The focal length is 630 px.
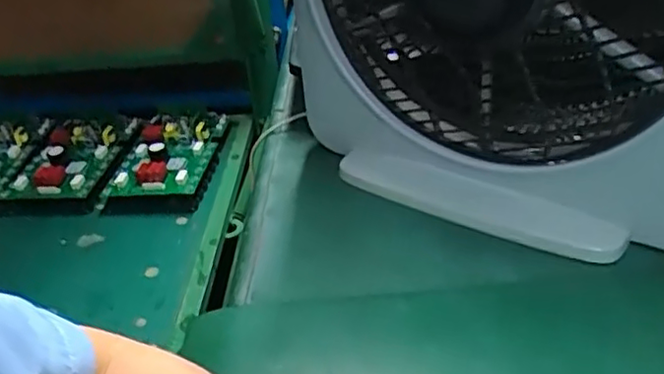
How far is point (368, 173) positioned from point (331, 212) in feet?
0.173

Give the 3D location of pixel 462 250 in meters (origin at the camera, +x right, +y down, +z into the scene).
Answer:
(0.105, 0.051, 0.515)

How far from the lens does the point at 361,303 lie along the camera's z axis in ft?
1.526

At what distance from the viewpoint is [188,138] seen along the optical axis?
2.837 feet

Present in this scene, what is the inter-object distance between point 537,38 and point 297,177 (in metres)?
0.263

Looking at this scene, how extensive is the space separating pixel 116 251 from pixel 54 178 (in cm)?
15.7

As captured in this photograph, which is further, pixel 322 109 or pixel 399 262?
pixel 322 109

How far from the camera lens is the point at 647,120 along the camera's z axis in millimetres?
445

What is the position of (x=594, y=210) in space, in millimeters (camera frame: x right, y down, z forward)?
(205, 18, 502)

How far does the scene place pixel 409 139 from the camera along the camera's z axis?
22.47 inches

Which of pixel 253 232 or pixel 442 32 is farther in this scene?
pixel 253 232

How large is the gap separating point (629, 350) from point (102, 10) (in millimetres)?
737

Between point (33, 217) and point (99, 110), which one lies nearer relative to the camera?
point (33, 217)

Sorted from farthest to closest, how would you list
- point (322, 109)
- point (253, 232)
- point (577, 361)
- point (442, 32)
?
1. point (322, 109)
2. point (253, 232)
3. point (442, 32)
4. point (577, 361)

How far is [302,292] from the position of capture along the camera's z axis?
47.2 cm

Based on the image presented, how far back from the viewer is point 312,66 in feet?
1.922

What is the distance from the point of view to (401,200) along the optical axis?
1.848 feet

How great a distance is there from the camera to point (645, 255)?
49.0 cm

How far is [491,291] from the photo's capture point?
47.3 cm

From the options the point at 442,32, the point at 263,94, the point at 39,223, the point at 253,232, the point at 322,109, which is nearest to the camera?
the point at 442,32

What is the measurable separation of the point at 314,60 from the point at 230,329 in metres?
0.257

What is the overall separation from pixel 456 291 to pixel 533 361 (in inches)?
3.09

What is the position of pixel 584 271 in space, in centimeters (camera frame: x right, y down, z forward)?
(18.9, 6.3, 48.0)
